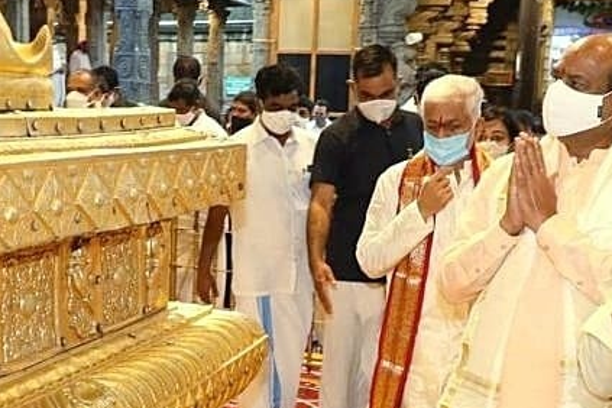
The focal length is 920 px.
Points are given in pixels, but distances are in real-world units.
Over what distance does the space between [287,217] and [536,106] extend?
12.7m

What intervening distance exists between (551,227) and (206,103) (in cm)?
418

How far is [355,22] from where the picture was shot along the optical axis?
13.7 m

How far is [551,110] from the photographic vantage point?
2.27 metres

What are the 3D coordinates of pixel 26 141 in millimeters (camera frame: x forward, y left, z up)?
(1413, 439, 100)

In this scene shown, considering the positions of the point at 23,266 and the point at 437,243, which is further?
the point at 437,243

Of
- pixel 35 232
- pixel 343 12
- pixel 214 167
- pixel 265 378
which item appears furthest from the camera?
pixel 343 12

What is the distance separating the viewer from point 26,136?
1443 mm

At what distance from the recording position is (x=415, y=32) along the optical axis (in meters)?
13.2

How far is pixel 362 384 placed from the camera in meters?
3.81

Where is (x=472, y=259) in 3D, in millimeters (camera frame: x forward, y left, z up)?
(2362, -406, -141)

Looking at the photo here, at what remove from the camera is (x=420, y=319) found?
320 centimetres

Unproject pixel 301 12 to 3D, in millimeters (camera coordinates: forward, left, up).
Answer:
(14013, 97, 2845)

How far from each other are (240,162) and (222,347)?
43 cm

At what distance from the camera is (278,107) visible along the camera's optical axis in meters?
4.15

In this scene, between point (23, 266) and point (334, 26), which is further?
point (334, 26)

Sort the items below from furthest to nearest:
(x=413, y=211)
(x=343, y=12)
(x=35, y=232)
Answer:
1. (x=343, y=12)
2. (x=413, y=211)
3. (x=35, y=232)

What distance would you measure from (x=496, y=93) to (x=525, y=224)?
14864mm

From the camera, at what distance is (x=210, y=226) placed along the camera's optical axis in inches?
172

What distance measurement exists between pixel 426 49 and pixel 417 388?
10.4 metres

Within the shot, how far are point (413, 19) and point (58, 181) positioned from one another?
40.5 feet

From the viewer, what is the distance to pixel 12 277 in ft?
4.91

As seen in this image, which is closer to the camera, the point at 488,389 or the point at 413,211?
the point at 488,389
